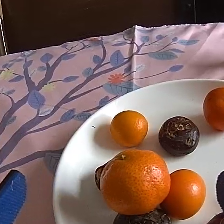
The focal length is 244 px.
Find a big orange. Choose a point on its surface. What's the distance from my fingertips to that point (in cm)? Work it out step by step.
Where the fingertips would meet: at (120, 169), depth ~ 13.1 cm
Big orange: at (135, 181), depth ~ 14.1 cm
Forward = object depth - fingertip depth = 14.1 - 13.1 = 1.0 cm
Right of the fingertips ~ 0.9 cm
Down from the fingertips ~ 1.0 cm
Total distance = sqrt(forward**2 + right**2 + down**2) = sqrt(1.0**2 + 0.9**2 + 1.0**2) = 1.7 cm
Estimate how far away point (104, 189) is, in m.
0.150
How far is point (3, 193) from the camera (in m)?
0.087
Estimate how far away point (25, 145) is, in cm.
26.8
